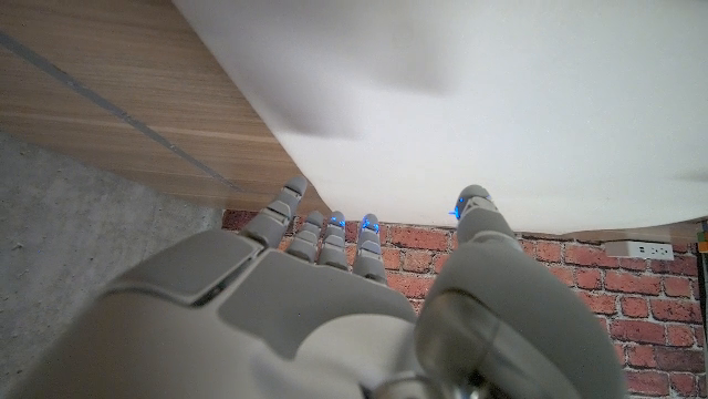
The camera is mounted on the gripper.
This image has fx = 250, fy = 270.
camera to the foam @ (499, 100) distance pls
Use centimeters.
17.4
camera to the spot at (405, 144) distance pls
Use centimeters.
24.7
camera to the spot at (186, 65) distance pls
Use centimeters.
17.4
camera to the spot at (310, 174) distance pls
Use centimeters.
34.7
